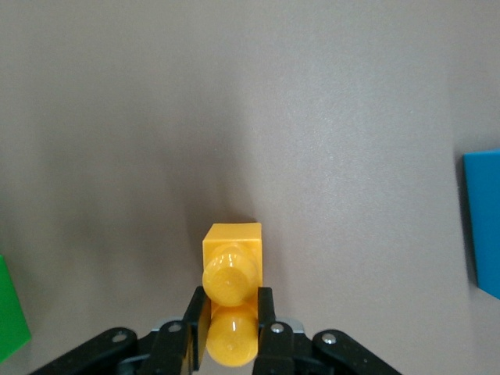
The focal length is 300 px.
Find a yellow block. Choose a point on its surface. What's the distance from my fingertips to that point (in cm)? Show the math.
Where the fingertips would meet: pixel (233, 305), depth ≈ 16.4 cm
Yellow block: pixel (231, 245), depth ≈ 14.6 cm
Ahead = object depth - fingertip depth = 14.6 - 16.4 = -1.8 cm
Right of the fingertips ≈ 0.0 cm
Down from the fingertips ≈ -3.6 cm
Total distance = √(ahead² + right² + down²) = √((-1.8)² + 0.0² + (-3.6)²) = 4.0 cm
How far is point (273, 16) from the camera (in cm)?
18.3
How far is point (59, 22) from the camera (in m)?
0.19
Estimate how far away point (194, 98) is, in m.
0.19
